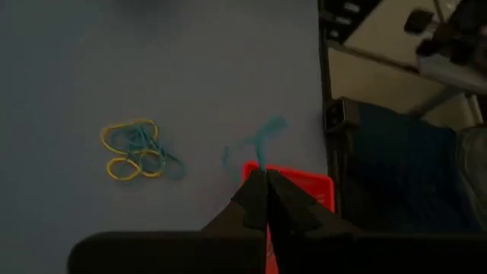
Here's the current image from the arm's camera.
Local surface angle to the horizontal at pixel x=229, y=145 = 0 degrees
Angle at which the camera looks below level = 63 degrees
